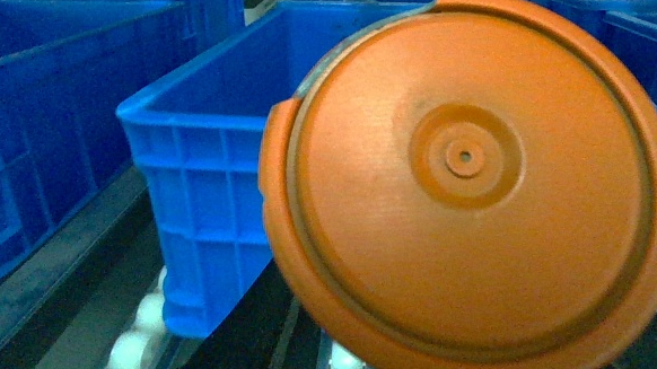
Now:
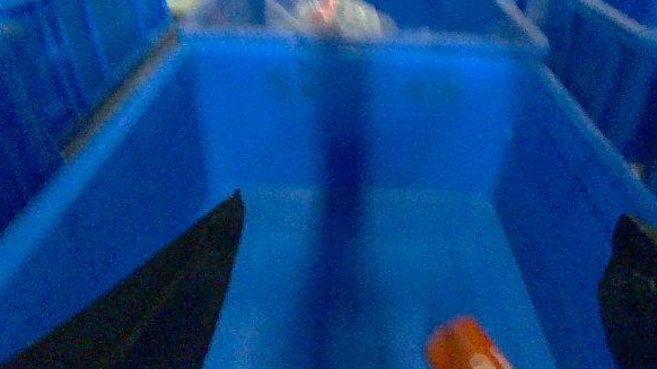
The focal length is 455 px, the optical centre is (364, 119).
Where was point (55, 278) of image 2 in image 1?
[235, 67]
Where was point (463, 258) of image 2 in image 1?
hidden
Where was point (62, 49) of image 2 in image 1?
[191, 32]
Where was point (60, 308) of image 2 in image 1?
[236, 84]
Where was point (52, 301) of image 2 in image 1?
[234, 76]
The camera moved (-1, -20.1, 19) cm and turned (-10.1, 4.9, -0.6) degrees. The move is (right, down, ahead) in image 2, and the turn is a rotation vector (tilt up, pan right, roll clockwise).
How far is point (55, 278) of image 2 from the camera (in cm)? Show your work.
Same point in image 1: (235, 67)
Lens distortion: small
Without the rotation = (235, 67) rotated by (10.1, -4.9, 0.6) degrees = (187, -21)
Parallax in y = -21 - 278 = -299 px
Pixels from centre = -21 - 119 = -140 px
Depth = (focal length × move down - pixels from centre × move ahead) / parallax = (455 × (-20.1) - (-140) × 19) / (-299) = (-9145.5 - (-2660)) / (-299) = -6485.5 / (-299) = 21.7 cm
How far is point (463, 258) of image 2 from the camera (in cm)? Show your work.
Same point in image 1: hidden, so can't triangulate
Depth ≈ 41.1 cm
